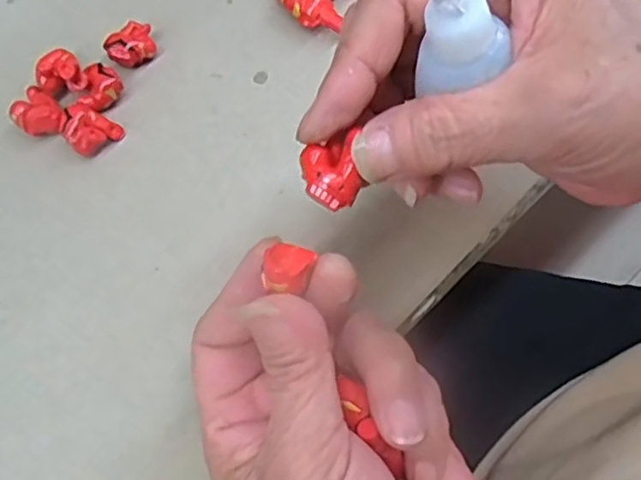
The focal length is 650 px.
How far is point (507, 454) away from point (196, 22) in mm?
255

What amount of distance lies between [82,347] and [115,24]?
0.14 m

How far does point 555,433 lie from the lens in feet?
1.02

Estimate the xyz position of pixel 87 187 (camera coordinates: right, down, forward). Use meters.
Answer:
(-0.096, -0.022, 0.269)

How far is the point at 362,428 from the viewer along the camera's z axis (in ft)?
0.65

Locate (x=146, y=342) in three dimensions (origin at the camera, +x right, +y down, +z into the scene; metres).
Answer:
(-0.067, 0.039, 0.250)

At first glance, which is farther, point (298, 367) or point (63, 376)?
point (63, 376)

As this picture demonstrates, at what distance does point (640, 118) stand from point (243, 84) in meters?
0.17

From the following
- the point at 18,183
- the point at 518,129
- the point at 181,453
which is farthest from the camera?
the point at 18,183

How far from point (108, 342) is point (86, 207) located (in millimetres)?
57

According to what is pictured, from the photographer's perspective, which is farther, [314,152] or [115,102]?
[115,102]

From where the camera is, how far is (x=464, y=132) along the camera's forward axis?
0.17 m

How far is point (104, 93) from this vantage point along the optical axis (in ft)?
0.89

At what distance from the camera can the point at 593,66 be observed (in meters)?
0.17

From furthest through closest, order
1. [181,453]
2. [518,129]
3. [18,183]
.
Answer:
1. [18,183]
2. [181,453]
3. [518,129]

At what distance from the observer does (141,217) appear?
26.6cm

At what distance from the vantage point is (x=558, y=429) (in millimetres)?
312

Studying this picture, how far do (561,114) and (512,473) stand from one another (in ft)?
0.66

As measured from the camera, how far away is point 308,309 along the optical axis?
7.51 inches

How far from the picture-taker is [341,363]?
21.9 cm

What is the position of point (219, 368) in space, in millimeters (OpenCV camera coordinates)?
(-33, 42, 215)

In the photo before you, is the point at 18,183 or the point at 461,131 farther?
the point at 18,183

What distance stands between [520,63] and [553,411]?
214 mm
